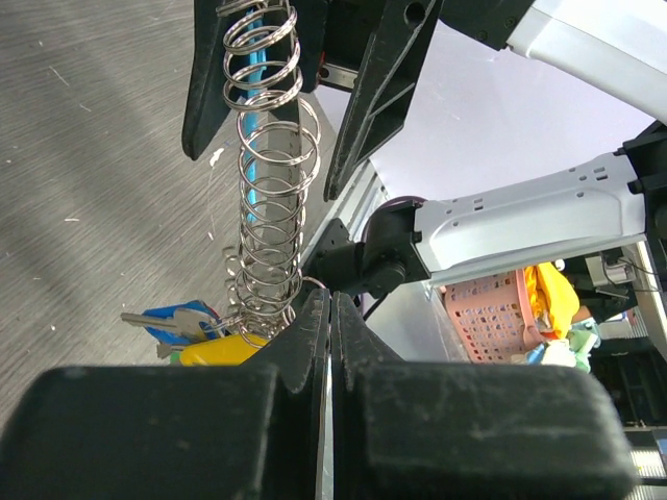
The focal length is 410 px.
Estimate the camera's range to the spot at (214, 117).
Maybe 0.184 metres.
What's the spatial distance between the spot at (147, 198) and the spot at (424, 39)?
My estimate is 0.260 metres.
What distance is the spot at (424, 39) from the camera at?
Approximately 0.188 metres.
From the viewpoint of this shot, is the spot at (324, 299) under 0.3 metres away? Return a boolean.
True
